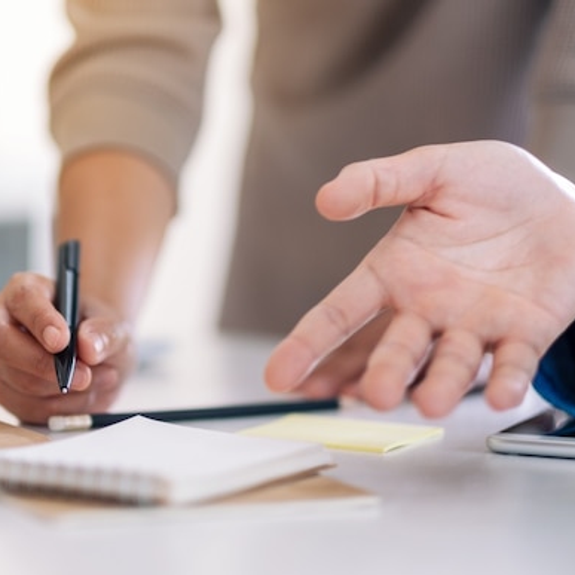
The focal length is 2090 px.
The camera sees the spiral notebook at (150, 464) at a depth of 937 millimetres.
The camera sees the notepad at (220, 508) at a depth of 932 millimetres.
From where the picture was taken, the yellow sticky note at (346, 433) is about 1155 millimetres away.
